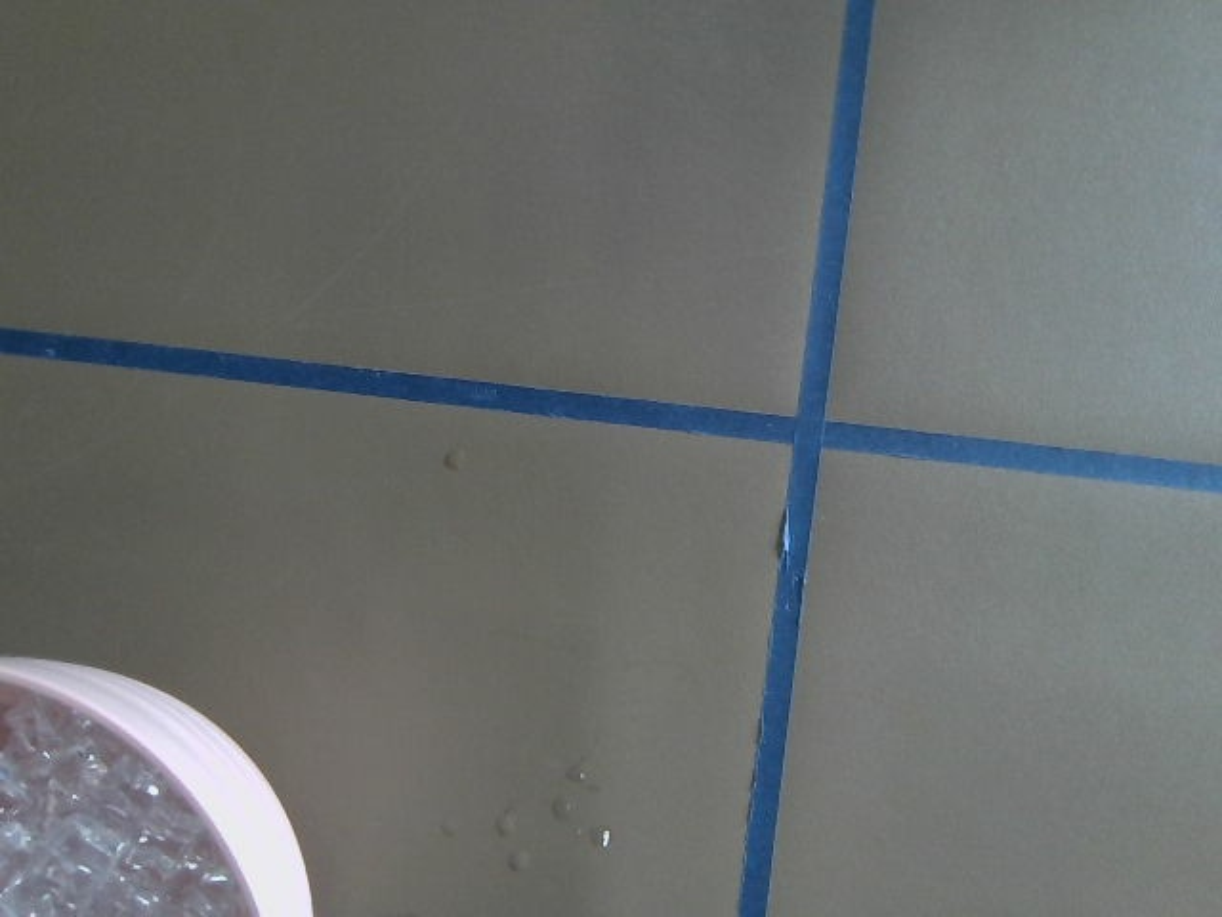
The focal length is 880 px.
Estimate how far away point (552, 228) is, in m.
0.331
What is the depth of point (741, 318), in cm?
32.7
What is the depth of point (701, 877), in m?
0.324
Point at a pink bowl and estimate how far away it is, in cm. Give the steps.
Location: (191, 736)
Opposite edges: (65, 663), (308, 884)
Apparent span = √((308 - 65)² + (884 - 663)²) = 328 px
Physical span ≈ 10.1 cm
Depth = focal length · physical span / apparent span = 880 · 10.1 / 328 = 27.1 cm
